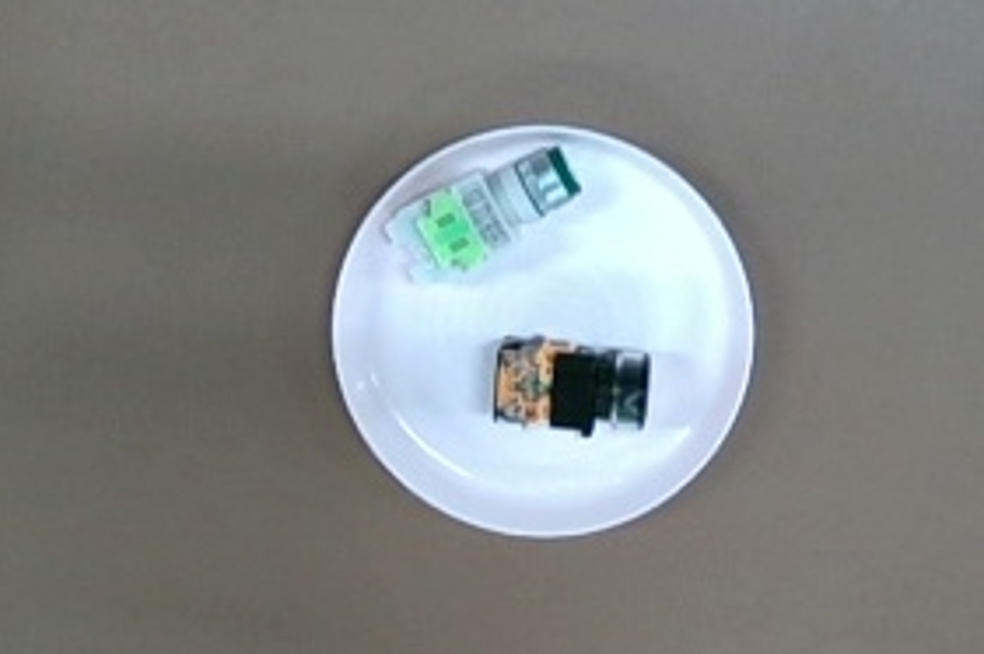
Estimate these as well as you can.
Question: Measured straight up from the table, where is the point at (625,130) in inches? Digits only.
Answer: 0.0

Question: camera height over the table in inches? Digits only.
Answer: 23.4

